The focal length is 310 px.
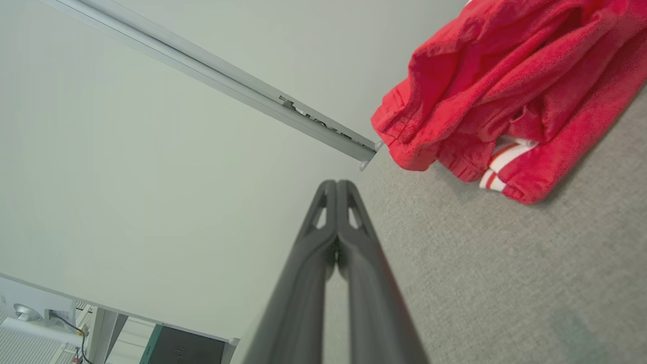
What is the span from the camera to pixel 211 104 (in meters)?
0.723

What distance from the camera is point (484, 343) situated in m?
0.170

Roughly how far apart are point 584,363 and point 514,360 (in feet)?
0.110

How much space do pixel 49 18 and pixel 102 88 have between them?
16.0cm

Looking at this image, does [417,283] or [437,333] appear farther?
[417,283]

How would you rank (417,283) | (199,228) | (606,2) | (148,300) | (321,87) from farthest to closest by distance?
(148,300)
(199,228)
(321,87)
(417,283)
(606,2)

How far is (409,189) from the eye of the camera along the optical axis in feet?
0.992

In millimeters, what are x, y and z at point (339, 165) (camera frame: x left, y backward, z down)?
(-44, -817, -44)

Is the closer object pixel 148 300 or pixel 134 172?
pixel 134 172

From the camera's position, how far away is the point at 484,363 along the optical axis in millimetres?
166

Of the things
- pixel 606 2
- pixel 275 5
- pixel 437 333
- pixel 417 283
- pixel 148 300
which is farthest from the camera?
pixel 148 300

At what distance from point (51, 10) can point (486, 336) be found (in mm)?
896

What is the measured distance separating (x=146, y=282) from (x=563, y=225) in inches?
47.72

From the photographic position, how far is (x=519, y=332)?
0.510 ft

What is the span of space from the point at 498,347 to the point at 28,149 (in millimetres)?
1063

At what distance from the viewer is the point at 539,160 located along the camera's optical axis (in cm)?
16.8

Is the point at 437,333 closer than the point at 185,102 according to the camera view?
Yes

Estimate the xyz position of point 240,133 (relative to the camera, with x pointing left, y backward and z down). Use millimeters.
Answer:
(204, -764, -120)

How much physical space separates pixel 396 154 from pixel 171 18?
2.067ft

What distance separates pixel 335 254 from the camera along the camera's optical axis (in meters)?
0.081

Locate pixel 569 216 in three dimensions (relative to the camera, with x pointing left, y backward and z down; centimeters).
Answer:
(-13.1, -15.4, 1.9)

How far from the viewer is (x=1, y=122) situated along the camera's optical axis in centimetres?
74.8

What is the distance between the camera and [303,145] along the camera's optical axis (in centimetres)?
78.3
